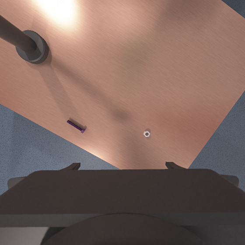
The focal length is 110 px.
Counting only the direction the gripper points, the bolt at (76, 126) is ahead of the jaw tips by 258 mm.
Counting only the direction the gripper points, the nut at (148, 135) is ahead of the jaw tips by 265 mm.
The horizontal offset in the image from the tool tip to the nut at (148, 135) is 91 mm right.
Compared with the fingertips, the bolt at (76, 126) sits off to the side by 160 mm left.
